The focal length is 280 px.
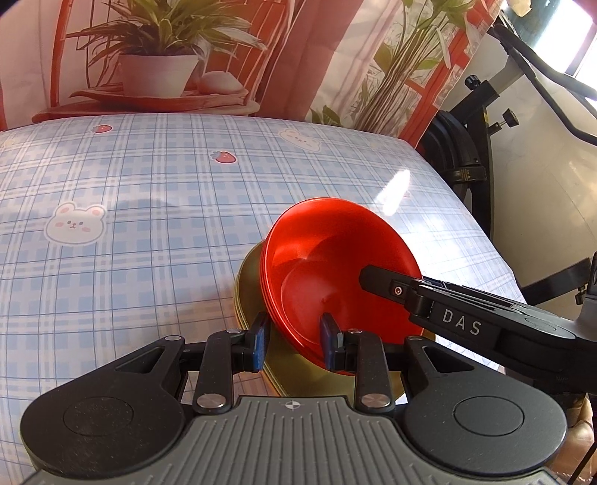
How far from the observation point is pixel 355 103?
590 millimetres

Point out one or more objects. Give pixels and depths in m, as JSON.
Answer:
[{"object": "exercise bike", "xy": [485, 123], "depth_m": 0.630}, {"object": "tilted red bowls", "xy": [335, 276], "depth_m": 0.195}, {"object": "checked tablecloth", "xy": [149, 208], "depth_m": 0.244}]

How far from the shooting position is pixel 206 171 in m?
0.300

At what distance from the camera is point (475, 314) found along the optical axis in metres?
0.102

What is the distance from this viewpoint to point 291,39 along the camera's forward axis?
16.23 inches

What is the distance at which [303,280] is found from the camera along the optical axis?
0.185 meters

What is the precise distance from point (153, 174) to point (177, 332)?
0.180 meters

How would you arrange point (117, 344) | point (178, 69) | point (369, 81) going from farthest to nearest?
point (369, 81)
point (178, 69)
point (117, 344)

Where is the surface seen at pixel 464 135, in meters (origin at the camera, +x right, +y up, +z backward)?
(0.530, 0.362, -0.694)

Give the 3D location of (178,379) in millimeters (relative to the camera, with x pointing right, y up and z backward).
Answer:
(-36, -40, -76)

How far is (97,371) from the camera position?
60 mm

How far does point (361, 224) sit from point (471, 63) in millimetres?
1222

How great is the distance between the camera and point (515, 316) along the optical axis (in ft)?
0.307

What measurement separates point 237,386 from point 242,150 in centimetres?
28.5

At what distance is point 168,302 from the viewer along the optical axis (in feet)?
0.659

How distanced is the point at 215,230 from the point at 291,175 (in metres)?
0.137

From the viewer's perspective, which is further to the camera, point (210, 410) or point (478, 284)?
point (478, 284)

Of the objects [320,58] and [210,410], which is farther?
[320,58]
